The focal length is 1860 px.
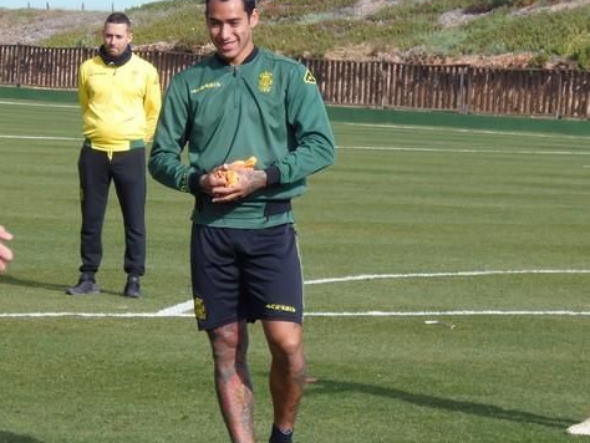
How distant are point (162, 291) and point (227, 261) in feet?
23.1

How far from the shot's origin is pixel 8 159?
29.6 metres

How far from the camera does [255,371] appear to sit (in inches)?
452

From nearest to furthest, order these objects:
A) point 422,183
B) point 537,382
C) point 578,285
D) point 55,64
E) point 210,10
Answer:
point 210,10 < point 537,382 < point 578,285 < point 422,183 < point 55,64

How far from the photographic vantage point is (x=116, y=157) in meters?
15.2

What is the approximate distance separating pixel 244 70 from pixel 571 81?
163ft

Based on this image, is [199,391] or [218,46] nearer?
[218,46]

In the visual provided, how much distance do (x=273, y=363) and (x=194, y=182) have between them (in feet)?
3.02

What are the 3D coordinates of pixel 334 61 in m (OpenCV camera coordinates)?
(1.31, -5.34, 62.08)

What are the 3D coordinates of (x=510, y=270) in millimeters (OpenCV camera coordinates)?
(2002, 456, 17233)

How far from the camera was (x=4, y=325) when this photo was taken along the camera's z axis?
512 inches

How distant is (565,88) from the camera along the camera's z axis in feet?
188

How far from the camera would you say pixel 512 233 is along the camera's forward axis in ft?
68.6

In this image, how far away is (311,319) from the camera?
1381cm

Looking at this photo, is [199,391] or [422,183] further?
[422,183]

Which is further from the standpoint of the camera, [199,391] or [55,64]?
[55,64]

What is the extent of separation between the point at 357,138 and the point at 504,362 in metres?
30.7

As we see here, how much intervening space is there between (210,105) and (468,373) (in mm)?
3996

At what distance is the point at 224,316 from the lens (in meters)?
8.21

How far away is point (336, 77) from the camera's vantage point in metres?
62.3

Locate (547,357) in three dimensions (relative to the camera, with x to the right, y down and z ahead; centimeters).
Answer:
(168, 91, 1235)

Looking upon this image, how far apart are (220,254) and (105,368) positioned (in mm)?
3291

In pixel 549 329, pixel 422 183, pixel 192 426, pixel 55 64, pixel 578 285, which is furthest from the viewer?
pixel 55 64
